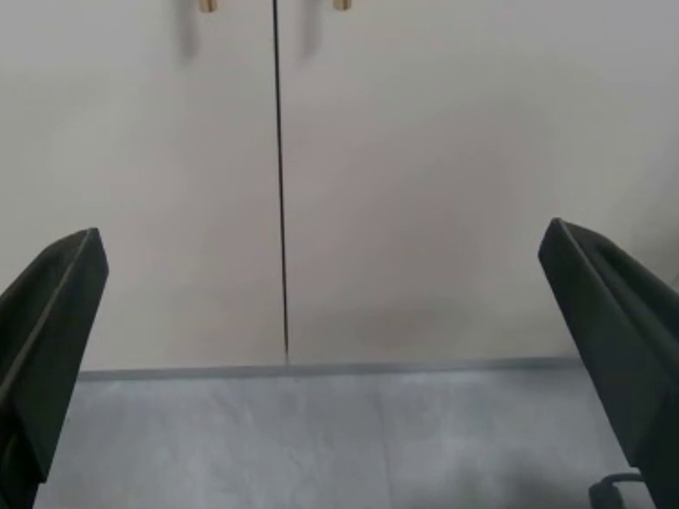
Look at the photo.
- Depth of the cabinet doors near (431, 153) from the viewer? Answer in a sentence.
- It's roughly 46.6 cm from the lens.
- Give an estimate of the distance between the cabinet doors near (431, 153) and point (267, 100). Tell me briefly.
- About 13.6 cm, straight-line.
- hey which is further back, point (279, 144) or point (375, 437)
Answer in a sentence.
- Point (375, 437), it's more distant.
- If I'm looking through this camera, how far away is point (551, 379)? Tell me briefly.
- Close to 81.1 cm.
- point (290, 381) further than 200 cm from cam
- no
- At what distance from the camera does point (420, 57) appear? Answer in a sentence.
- That's 40.3 cm.
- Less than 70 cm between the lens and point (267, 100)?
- yes
